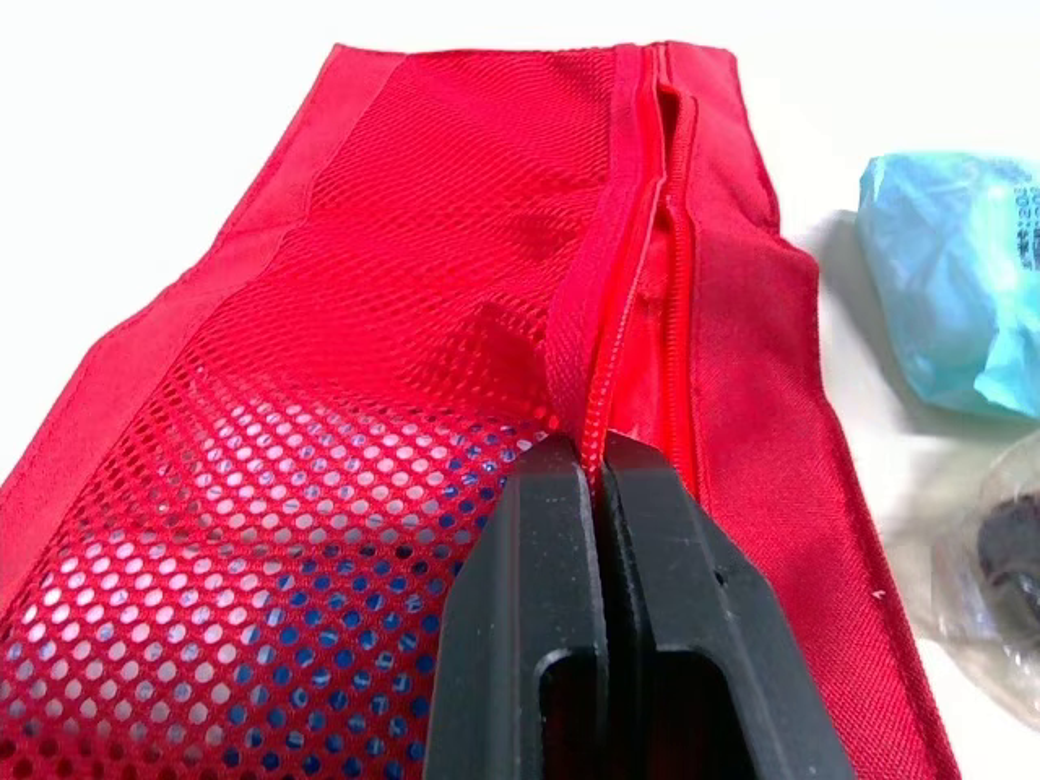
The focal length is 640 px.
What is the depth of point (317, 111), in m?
0.22
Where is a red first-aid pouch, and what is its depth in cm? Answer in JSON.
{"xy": [485, 252], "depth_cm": 15.1}
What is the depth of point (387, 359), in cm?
12.6
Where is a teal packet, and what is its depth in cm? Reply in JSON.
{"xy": [948, 223], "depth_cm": 16.0}
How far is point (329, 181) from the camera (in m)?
0.18
